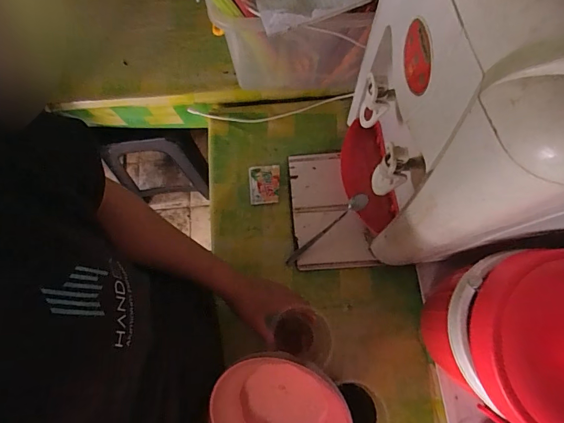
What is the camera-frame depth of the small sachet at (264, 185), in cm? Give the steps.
Opposite edges: (264, 165), (264, 205)
Real span across the view ≈ 7.2 cm
Span in the image = 205 - 165 = 40 px
Focal length ≈ 380 px
Depth = focal length × real span / span in the image = 380 × 7.2 / 40 = 68.4 cm
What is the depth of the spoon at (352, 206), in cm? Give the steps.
Opposite edges: (286, 260), (367, 195)
Real span across the view ≈ 17.8 cm
Span in the image = √((367 - 286)² + (260 - 195)²) = 104 px
Depth = focal length × real span / span in the image = 380 × 17.8 / 104 = 65.0 cm
